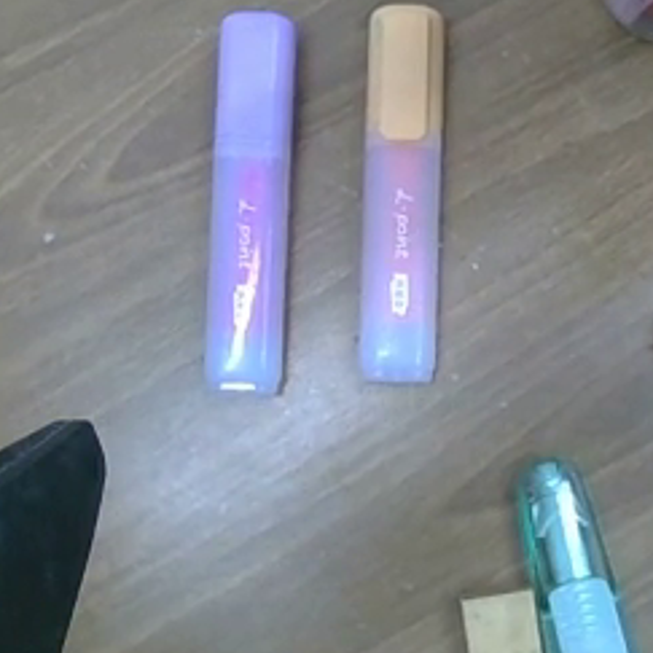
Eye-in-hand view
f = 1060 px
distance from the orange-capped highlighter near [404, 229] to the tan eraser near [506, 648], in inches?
5.1 inches

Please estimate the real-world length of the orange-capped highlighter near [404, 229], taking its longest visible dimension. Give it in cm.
11.6 centimeters

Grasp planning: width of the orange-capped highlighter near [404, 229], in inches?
0.9 inches

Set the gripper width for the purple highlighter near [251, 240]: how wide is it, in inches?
0.9 inches

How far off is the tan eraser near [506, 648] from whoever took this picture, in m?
0.310 meters

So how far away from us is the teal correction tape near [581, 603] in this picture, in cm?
31.0 centimeters

